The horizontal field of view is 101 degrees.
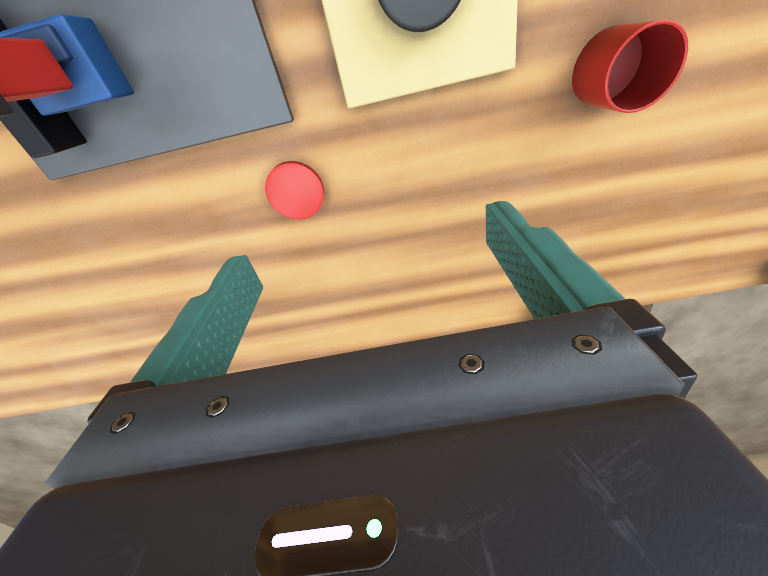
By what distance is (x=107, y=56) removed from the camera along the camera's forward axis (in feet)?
0.725

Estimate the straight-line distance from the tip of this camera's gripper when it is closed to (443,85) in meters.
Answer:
0.173

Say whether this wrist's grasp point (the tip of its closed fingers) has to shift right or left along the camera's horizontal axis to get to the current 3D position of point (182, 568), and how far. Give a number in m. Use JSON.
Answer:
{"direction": "left", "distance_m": 0.019}

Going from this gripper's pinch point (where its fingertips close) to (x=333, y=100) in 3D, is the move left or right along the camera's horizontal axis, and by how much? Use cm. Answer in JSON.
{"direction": "left", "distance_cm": 3.2}

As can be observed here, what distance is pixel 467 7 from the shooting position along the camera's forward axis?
21.7 centimetres

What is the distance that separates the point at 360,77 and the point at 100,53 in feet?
0.573

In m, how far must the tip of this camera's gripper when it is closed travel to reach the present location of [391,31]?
0.176

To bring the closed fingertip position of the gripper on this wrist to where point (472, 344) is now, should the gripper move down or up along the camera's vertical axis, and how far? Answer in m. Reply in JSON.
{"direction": "down", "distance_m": 0.030}

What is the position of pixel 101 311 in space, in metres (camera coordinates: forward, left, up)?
(0.371, 0.327, -0.027)

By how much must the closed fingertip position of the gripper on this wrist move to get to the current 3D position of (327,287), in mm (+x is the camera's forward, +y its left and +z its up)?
(214, 56, -18)

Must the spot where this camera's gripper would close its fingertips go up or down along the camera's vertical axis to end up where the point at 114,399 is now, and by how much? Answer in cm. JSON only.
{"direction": "down", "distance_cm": 4.4}

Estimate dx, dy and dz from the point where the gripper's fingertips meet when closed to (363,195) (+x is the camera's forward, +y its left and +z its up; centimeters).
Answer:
(15.2, 1.1, 6.9)

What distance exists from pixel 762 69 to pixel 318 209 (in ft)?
1.254

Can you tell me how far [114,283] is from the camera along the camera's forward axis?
34.9 centimetres

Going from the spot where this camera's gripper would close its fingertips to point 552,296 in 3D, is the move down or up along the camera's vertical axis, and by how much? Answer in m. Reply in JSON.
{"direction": "down", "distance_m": 0.021}

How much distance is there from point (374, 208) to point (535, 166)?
0.154 m

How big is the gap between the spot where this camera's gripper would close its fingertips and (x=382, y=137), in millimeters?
165

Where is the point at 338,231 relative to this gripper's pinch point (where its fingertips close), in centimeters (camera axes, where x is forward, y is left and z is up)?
(17.3, 3.8, 3.9)

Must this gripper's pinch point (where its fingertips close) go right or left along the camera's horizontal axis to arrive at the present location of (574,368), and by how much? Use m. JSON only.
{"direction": "right", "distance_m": 0.040}

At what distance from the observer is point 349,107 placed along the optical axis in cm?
25.0
